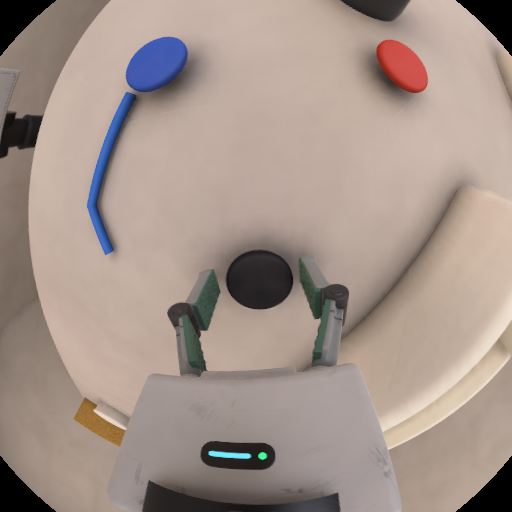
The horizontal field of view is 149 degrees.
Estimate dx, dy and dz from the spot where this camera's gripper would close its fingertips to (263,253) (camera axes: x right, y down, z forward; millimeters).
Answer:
(4, -22, -10)

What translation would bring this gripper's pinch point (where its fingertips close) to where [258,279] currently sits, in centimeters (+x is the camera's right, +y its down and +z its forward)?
(0.1, -0.2, -0.3)

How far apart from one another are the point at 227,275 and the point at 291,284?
5.2cm

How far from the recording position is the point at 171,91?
0.376 feet

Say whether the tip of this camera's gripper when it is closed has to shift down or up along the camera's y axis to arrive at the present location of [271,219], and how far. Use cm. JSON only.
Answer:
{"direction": "up", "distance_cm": 5.1}

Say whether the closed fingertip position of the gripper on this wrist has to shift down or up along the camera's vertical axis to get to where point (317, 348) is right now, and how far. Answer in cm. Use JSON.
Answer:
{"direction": "down", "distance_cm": 1.9}

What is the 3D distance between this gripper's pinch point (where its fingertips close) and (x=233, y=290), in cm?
2.2

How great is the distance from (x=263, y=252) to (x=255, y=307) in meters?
0.051

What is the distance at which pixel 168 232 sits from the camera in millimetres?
169

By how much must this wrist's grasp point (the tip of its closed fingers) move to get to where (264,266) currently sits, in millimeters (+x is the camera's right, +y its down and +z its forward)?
(5, -12, -8)

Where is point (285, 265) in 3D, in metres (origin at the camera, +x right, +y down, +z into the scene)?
(0.023, 0.007, 0.150)

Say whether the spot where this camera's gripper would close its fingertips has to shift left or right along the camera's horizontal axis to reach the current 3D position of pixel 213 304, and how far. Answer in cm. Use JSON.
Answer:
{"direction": "left", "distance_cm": 3.5}

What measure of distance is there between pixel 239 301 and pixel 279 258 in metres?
0.051

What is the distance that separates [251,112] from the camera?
125mm

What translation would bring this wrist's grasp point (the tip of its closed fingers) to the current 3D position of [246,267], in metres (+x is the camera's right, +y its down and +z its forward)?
(-0.009, -0.012, -0.007)

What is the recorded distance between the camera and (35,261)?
7.72 inches

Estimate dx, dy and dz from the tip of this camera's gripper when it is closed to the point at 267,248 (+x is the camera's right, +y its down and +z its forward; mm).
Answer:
(9, -27, 15)

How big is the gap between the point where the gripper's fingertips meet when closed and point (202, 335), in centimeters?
12.3

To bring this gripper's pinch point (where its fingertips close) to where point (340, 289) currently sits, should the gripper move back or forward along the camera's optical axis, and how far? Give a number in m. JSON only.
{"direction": "back", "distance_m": 0.050}

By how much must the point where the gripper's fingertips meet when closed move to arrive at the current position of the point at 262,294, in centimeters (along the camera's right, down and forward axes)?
(0.4, 1.2, 0.3)
